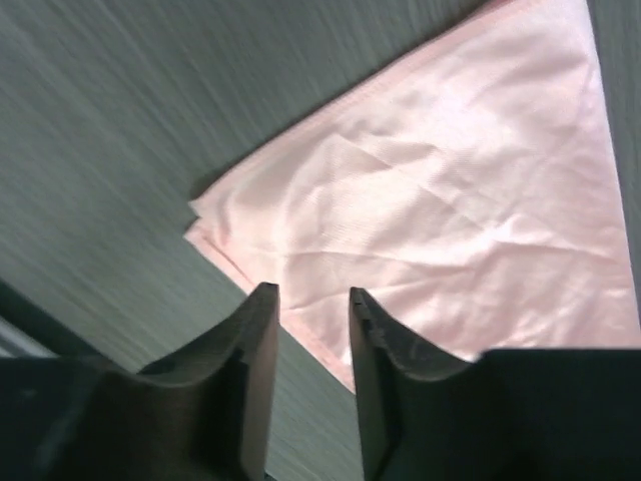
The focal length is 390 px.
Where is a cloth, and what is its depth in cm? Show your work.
Location: (451, 189)
Endpoints: (189, 229), (615, 166)
Span in pixels = √((615 − 189)² + (229 − 166)²) = 431 px
Actual span ≈ 28.2 cm
Depth = focal length × actual span ÷ span in pixels = 390 × 28.2 ÷ 431 = 25.5 cm
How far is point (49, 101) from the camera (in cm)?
17.6
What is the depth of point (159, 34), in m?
0.173
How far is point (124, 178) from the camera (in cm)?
20.1
